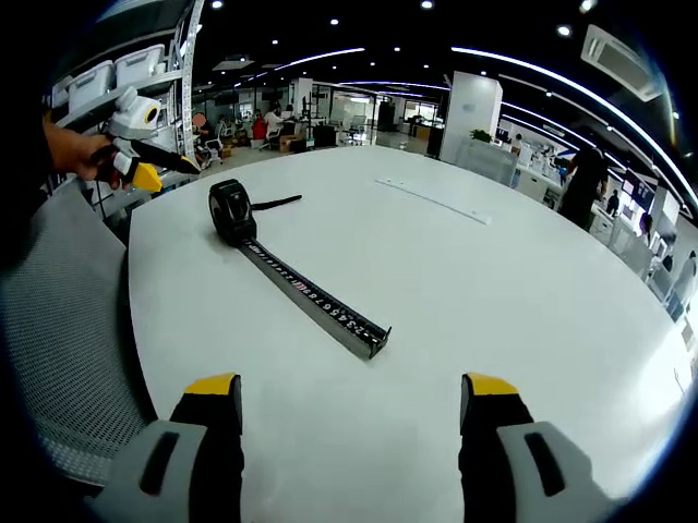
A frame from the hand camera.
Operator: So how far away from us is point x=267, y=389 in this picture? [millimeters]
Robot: 153
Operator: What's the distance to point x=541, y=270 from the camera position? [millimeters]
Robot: 313
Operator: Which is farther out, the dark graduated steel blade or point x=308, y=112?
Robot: point x=308, y=112
